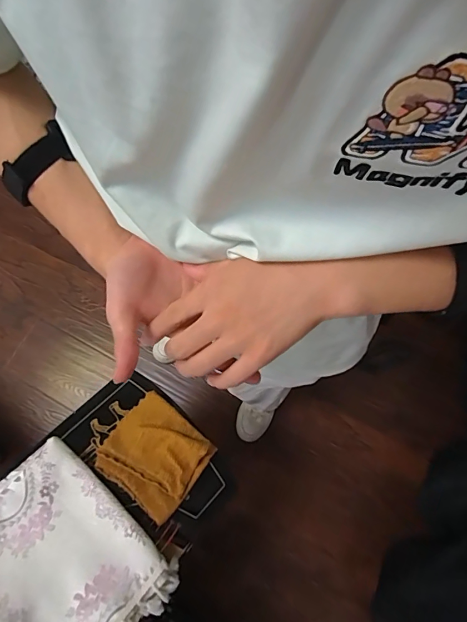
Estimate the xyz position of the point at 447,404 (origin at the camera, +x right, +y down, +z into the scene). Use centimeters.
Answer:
(60.0, 26.2, 114.2)

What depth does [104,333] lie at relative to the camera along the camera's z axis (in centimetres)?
129.8

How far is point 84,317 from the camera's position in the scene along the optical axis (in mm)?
1299

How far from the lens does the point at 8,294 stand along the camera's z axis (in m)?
1.284

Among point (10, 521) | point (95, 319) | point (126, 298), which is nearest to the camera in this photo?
point (126, 298)

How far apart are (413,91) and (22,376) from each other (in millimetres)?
1342

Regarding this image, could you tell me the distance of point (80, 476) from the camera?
1.983 feet

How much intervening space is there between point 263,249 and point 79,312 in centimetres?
115.4

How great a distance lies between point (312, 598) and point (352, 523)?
215 mm

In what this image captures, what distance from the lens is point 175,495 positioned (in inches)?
24.82

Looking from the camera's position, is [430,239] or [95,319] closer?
[430,239]

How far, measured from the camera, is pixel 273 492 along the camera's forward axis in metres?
1.087

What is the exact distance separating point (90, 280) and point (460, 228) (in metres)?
1.313

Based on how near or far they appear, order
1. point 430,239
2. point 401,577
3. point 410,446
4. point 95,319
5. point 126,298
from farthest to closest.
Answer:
point 95,319
point 410,446
point 401,577
point 126,298
point 430,239

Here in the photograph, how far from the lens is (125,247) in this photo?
0.326 meters

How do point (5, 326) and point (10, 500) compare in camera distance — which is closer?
point (10, 500)

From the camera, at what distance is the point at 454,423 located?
1.118 metres

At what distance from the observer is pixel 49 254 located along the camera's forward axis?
1322 millimetres

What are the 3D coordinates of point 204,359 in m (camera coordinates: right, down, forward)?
(-0.022, 0.036, 0.303)

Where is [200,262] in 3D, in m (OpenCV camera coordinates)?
(-0.028, -0.041, 0.329)

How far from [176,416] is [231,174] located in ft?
1.680

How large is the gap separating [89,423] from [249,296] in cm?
50.9
